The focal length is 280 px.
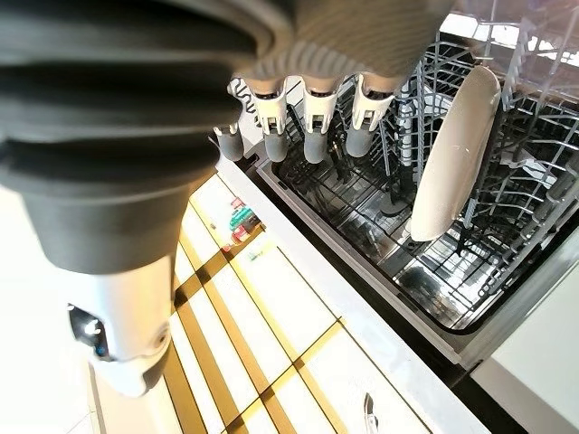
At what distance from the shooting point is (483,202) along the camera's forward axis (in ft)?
1.302

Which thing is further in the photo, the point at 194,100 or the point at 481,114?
the point at 481,114

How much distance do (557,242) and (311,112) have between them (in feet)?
1.379

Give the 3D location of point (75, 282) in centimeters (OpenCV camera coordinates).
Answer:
(-4.2, 1.1, 6.0)

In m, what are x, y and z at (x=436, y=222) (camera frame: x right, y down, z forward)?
(0.164, -0.008, 0.293)

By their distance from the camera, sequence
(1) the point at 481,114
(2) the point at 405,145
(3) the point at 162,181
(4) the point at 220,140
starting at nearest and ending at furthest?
(3) the point at 162,181, (4) the point at 220,140, (1) the point at 481,114, (2) the point at 405,145

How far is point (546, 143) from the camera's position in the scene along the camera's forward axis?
303 millimetres

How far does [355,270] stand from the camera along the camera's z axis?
1.612ft

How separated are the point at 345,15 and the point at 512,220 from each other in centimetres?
50.6

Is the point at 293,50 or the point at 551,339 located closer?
the point at 293,50

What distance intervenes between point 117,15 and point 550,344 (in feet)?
1.441

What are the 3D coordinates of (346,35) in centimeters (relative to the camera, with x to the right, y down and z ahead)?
(1.7, -4.7, 6.8)

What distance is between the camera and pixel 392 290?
448 millimetres

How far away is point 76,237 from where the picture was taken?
54 millimetres

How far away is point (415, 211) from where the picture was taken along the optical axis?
29.3 centimetres

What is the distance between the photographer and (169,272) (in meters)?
0.070

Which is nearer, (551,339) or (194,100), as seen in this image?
(194,100)

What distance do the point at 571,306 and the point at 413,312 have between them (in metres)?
0.165

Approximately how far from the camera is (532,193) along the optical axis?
1.175 feet

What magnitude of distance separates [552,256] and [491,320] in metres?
0.114

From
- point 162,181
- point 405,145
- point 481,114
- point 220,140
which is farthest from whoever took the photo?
point 405,145

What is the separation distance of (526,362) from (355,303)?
0.188 m

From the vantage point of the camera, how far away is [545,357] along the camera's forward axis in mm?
301
